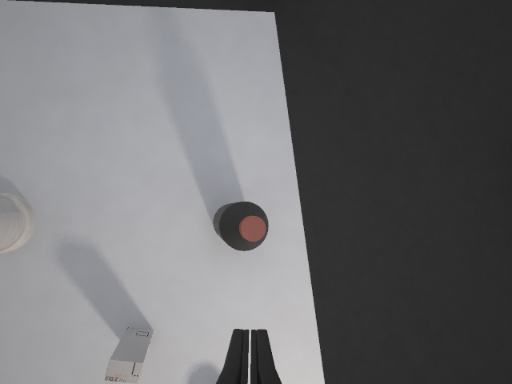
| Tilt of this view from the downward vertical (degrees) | 14 |
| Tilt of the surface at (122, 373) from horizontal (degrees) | 0 |
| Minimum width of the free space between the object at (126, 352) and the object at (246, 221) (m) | 0.185 |
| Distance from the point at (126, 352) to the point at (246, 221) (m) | 0.252 |
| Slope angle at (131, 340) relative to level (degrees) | 90 |
